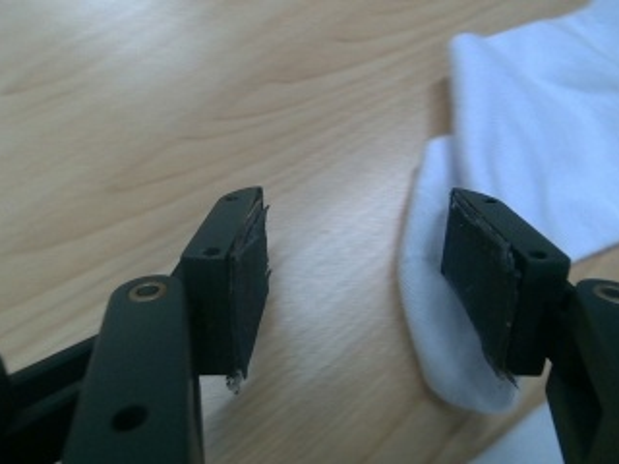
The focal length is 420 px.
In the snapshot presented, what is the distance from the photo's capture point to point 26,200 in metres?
0.13

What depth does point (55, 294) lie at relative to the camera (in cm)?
11.8

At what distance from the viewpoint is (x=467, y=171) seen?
112 millimetres

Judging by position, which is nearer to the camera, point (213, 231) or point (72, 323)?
point (213, 231)

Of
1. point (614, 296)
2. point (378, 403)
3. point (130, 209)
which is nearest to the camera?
point (614, 296)

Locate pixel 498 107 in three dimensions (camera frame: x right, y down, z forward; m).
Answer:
(0.057, -0.038, 0.124)

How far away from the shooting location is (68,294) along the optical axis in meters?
0.12

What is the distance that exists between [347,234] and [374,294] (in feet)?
0.06

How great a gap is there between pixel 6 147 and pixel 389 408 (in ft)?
0.46

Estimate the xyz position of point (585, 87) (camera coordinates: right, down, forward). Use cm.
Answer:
(9.0, -4.7, 13.1)

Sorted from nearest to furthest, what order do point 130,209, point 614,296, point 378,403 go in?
point 614,296, point 378,403, point 130,209

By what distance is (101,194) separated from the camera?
0.13m

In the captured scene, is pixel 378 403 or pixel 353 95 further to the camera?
pixel 353 95

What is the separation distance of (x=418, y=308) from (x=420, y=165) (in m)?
0.05

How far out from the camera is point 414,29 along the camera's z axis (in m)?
0.15

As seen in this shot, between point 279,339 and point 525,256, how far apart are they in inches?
2.59

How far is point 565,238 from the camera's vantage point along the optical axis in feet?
0.35

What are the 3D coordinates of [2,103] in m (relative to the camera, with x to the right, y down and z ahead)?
(-0.101, -0.043, 0.142)

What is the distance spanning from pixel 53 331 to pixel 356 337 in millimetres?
81

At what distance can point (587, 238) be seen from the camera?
106mm

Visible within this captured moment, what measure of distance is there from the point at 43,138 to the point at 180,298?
0.10 m

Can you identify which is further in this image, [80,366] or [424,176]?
[424,176]

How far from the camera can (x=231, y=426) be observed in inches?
4.12
